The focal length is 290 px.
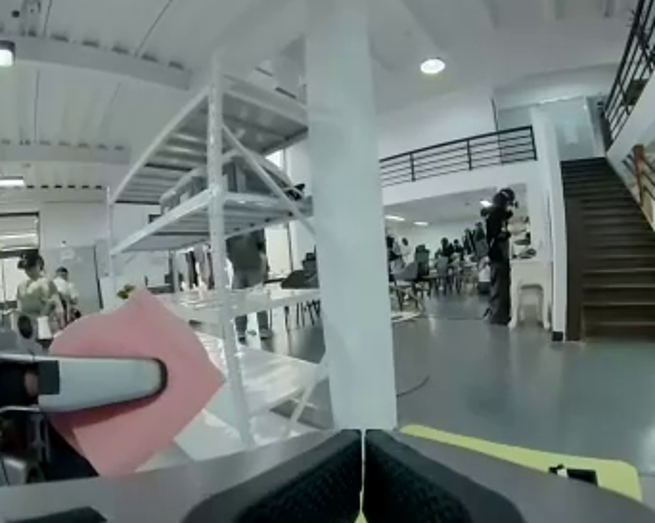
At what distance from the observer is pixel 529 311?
9.395 ft

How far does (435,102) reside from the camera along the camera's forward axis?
6.320 meters

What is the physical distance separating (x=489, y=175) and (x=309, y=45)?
5663 mm

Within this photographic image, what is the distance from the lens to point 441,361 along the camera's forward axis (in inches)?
86.20

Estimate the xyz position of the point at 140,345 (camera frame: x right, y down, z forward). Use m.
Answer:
(-0.126, 0.053, 0.174)

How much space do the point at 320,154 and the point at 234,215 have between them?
562 millimetres

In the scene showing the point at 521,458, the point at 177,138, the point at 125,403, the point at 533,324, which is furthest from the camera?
the point at 533,324

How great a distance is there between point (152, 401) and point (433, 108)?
776.0 cm

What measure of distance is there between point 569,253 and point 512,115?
5248 mm

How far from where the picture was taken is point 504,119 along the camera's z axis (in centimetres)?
566.4

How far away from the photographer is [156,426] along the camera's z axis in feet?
0.525

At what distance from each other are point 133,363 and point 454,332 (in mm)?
3247

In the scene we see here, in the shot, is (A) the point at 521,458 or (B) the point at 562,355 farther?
(B) the point at 562,355

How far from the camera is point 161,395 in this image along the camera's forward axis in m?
0.169

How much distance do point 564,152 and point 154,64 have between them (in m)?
7.042

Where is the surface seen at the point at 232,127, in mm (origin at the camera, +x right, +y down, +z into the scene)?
(-484, -676, 1396)

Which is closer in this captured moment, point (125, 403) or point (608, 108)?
point (125, 403)

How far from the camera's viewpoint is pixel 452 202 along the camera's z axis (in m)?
6.243

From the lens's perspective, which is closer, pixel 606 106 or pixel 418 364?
pixel 418 364

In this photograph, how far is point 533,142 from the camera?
5120 mm

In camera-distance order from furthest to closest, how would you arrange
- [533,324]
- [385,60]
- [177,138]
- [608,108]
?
1. [385,60]
2. [608,108]
3. [533,324]
4. [177,138]

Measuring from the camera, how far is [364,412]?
3.912 ft

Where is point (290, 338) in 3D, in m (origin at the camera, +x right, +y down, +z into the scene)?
(-0.491, 0.976, 3.638)
